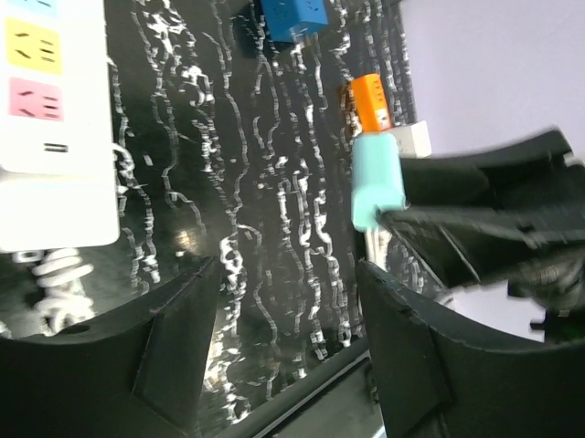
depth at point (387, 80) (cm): 72
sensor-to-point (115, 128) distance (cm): 32
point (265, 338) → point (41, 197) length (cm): 28
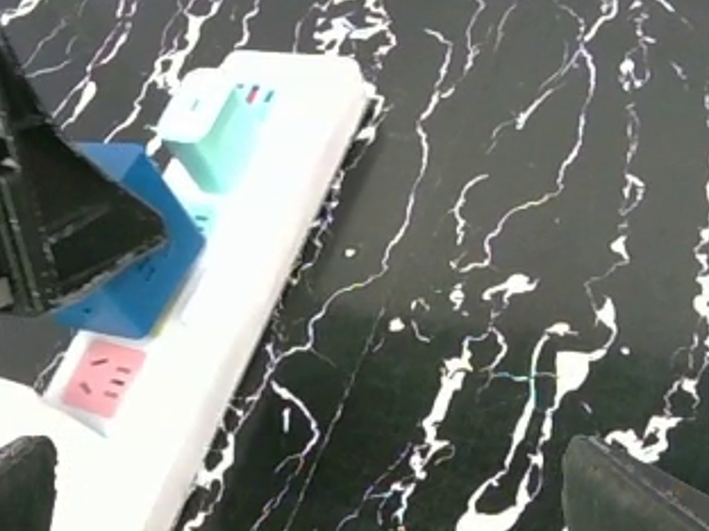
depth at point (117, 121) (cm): 53
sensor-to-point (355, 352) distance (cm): 40
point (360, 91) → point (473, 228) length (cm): 10
